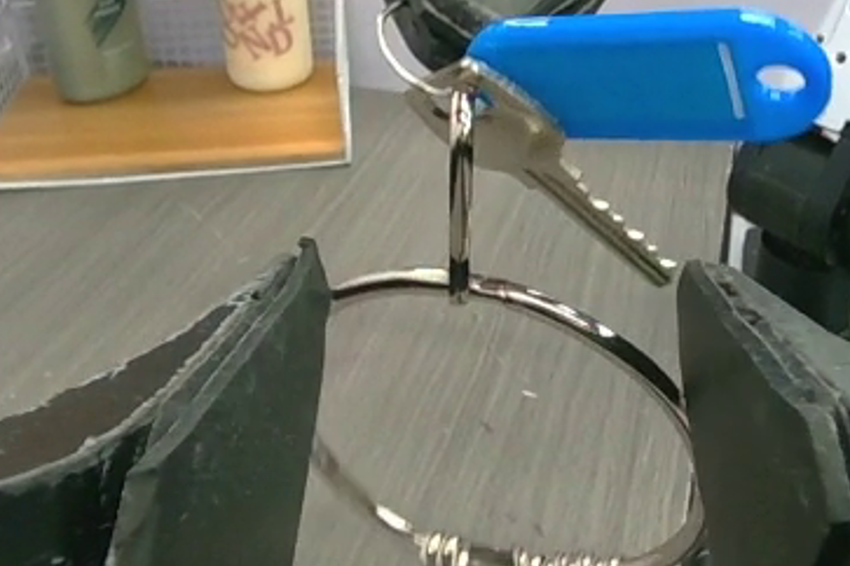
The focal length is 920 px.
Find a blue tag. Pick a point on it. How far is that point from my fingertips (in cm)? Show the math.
Where the fingertips would meet: pixel (508, 281), depth ≈ 14.9 cm
Blue tag: pixel (656, 78), depth ≈ 12.0 cm
Forward = object depth − fingertip depth = 12.0 − 14.9 = -2.9 cm
Right of the fingertips ≈ 2.0 cm
Down from the fingertips ≈ -3.0 cm
Total distance = √(forward² + right² + down²) = √((-2.9)² + 2.0² + (-3.0)²) = 4.6 cm
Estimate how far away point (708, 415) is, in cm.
11.9
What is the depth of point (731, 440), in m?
0.11
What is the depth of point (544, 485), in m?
0.47
